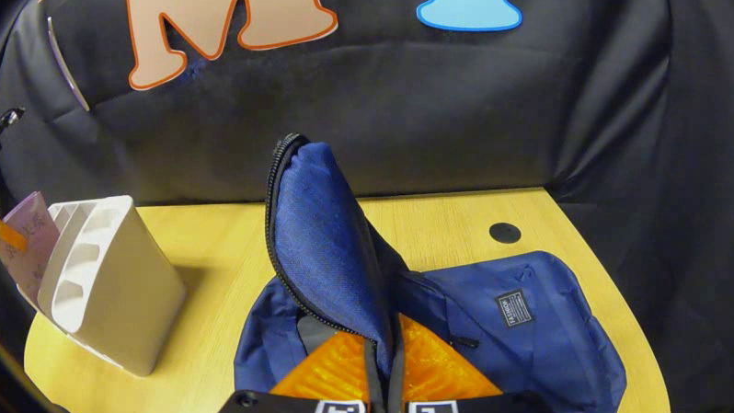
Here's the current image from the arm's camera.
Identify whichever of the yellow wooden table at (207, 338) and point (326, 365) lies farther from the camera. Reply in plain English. Out of the yellow wooden table at (207, 338) and point (326, 365), the one further from the camera is the yellow wooden table at (207, 338).
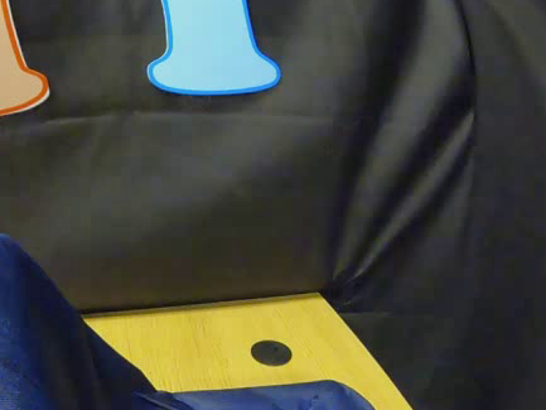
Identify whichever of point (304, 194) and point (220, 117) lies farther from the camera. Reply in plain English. Out of point (304, 194) and point (220, 117), the one further from the camera is point (304, 194).
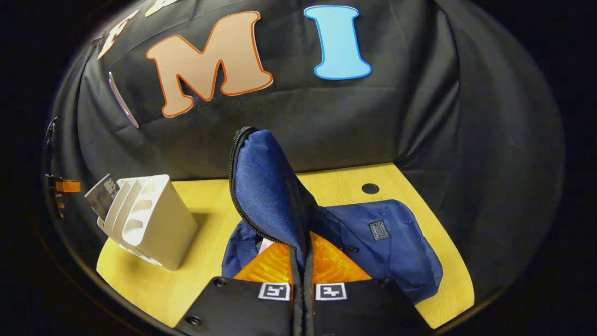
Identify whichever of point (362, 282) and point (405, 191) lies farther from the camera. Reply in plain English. Out of point (362, 282) and point (405, 191), the one further from the camera is point (405, 191).
